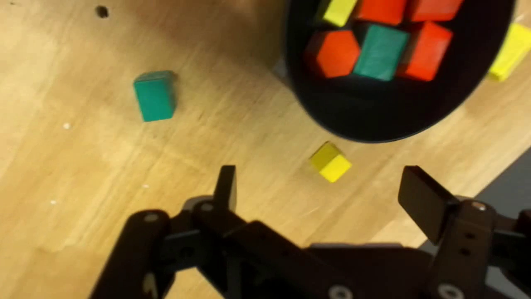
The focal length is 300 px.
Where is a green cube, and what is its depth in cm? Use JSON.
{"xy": [154, 97], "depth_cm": 23.8}
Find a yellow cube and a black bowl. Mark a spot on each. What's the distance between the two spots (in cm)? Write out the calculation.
Yellow cube: at (332, 163), depth ≈ 31.0 cm
Black bowl: at (373, 116), depth ≈ 26.4 cm
Difference across the image ≈ 5.0 cm
Depth difference = 31.0 - 26.4 = 4.6 cm
Total distance = √(difference across the image² + depth difference²) = √(5.0² + 4.6²) = 6.8 cm
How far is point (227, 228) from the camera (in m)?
0.098
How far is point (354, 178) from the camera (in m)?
0.346
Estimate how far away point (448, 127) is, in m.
0.335
